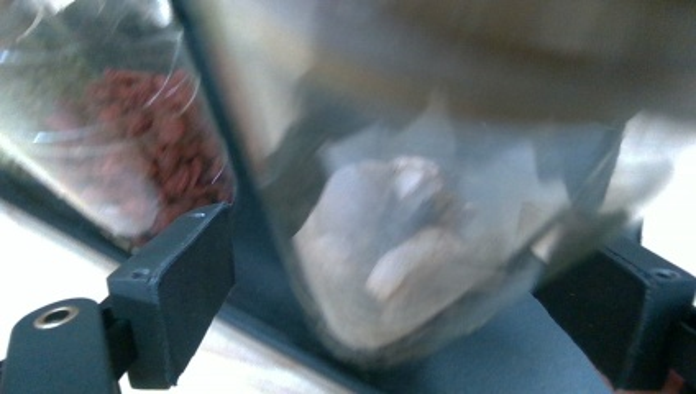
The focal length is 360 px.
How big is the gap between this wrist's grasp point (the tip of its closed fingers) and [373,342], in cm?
6.7

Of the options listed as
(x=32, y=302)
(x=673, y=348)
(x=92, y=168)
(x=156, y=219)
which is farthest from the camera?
(x=32, y=302)

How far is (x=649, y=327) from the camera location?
2.47 inches

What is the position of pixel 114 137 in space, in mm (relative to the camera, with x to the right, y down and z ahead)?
(-76, -19, 116)

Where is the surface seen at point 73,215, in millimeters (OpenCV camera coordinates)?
(-134, 9, 173)

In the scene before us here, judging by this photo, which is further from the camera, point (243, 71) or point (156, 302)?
point (243, 71)

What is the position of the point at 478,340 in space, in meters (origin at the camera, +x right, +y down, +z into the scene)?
(0.056, 0.061, 0.151)

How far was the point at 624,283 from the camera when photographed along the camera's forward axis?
0.066 m

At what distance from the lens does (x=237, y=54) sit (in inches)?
9.19

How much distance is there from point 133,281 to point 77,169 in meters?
0.077

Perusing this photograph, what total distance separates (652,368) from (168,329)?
9.0 cm

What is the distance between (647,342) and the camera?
0.064 meters

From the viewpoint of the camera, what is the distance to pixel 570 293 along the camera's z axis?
0.079m

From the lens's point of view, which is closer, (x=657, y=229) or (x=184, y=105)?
(x=184, y=105)

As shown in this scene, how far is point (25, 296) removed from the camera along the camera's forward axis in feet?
0.545

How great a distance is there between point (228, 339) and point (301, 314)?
3.5cm

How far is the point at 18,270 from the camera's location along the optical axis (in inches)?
6.79

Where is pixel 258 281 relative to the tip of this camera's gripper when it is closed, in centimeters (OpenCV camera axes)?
(-4.9, 3.2, 5.0)

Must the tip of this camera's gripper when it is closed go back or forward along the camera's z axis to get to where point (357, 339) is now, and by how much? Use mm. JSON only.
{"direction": "forward", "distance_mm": 38}

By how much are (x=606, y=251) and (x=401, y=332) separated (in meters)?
0.098

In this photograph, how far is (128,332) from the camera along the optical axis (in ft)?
0.210

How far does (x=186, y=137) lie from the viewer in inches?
5.32

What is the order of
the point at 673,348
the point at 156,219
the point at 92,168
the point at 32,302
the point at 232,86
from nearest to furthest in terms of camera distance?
1. the point at 673,348
2. the point at 92,168
3. the point at 156,219
4. the point at 32,302
5. the point at 232,86

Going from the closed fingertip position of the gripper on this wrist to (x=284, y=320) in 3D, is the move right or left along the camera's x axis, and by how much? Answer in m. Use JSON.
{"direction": "left", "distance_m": 0.036}

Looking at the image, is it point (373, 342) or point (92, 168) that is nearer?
point (92, 168)

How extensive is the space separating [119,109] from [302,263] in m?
0.097

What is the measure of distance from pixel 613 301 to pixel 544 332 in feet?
0.324
